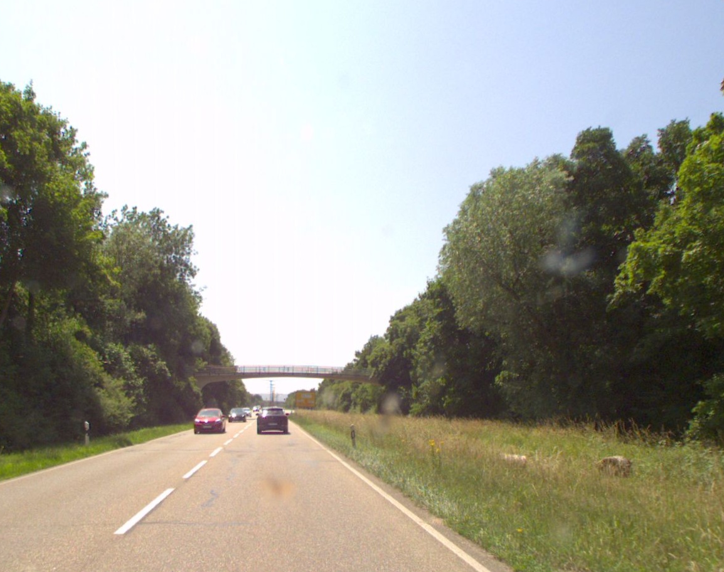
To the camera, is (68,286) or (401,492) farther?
(68,286)

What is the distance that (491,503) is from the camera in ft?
30.5

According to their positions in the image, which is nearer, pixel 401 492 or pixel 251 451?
pixel 401 492

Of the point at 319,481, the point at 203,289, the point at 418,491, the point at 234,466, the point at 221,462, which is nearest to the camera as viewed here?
the point at 418,491

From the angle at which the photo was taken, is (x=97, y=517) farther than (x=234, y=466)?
No

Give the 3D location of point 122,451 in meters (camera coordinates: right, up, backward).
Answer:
(-8.53, -5.68, -20.00)

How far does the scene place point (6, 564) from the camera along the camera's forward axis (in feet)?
16.5

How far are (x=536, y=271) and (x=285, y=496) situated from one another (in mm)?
24379

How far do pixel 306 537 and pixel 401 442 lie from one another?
11.7 meters

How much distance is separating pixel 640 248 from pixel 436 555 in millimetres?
15400

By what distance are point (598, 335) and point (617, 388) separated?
492 centimetres

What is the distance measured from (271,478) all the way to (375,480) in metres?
2.21

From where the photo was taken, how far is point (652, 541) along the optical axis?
6.45m

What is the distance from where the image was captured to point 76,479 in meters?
11.8

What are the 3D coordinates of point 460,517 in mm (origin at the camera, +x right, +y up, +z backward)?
(1200, -2836, -7468)

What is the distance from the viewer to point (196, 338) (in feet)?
224

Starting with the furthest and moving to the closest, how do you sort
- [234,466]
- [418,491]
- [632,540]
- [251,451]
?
[251,451] → [234,466] → [418,491] → [632,540]

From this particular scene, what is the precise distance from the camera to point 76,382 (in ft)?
86.8

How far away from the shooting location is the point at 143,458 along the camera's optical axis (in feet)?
55.3

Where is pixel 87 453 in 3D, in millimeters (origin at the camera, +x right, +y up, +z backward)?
(-8699, -5098, -17625)

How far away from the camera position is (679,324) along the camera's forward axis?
99.1 ft

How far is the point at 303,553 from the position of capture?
5.87m

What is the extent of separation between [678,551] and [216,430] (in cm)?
3149
